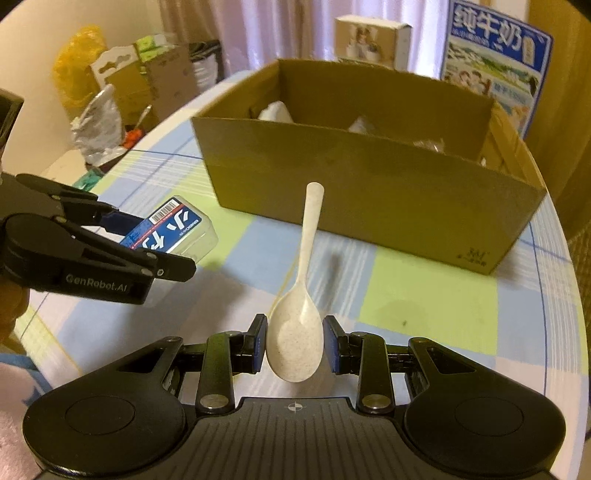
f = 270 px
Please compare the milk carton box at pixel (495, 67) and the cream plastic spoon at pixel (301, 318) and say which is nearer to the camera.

the cream plastic spoon

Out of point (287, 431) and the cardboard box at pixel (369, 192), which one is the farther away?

the cardboard box at pixel (369, 192)

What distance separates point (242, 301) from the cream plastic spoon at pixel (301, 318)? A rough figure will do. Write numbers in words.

twelve centimetres

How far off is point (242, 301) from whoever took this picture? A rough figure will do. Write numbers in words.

twenty-five centimetres

